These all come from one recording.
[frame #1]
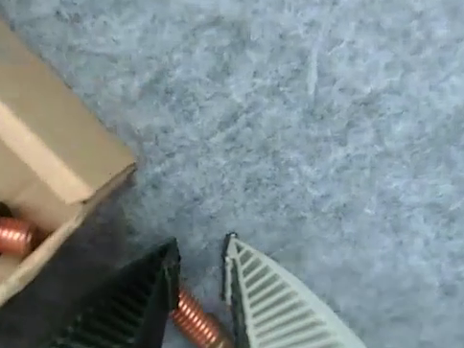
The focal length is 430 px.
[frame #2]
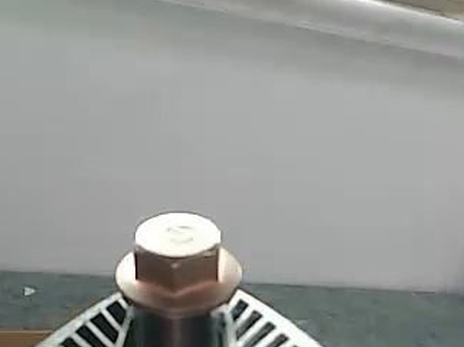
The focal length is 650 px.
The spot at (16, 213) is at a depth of 0.516 meters.
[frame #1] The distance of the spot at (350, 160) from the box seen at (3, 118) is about 0.089 meters.
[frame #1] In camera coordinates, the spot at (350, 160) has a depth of 0.124 meters.
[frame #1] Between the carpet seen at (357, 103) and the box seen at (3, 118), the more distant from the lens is the carpet.
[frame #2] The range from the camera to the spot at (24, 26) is 0.465 meters.
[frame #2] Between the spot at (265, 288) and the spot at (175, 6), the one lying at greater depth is the spot at (265, 288).
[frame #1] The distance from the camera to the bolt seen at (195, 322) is 0.122 meters.
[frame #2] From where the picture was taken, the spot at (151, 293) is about 0.121 meters away.
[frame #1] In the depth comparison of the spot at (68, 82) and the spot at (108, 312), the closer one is the spot at (108, 312).
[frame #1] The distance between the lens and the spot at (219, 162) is 0.124 meters.
